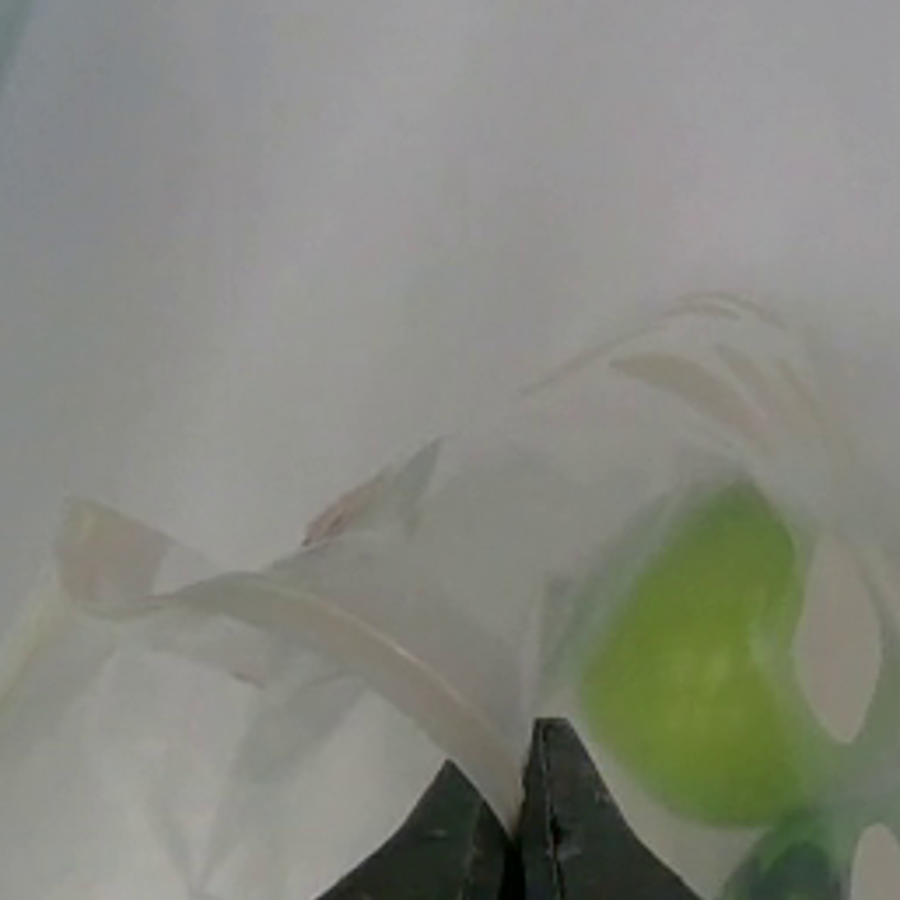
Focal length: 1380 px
Q: Can u tell how long the lime ball is
(a) 34 centimeters
(b) 13 centimeters
(c) 21 centimeters
(d) 8 centimeters
A: d
Q: For my lab report, what is the width of the lime ball?
(a) 1 centimeter
(b) 5 centimeters
(c) 3 centimeters
(d) 11 centimeters
A: b
Q: Camera distance of the lime ball?
(a) 24 centimeters
(b) 36 centimeters
(c) 53 centimeters
(d) 78 centimeters
A: b
